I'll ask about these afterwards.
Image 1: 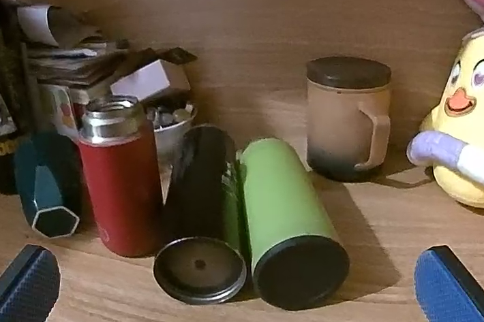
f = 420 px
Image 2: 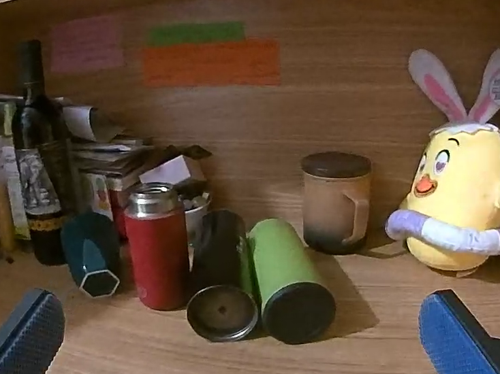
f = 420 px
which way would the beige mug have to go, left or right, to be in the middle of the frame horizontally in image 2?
left
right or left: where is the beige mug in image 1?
right
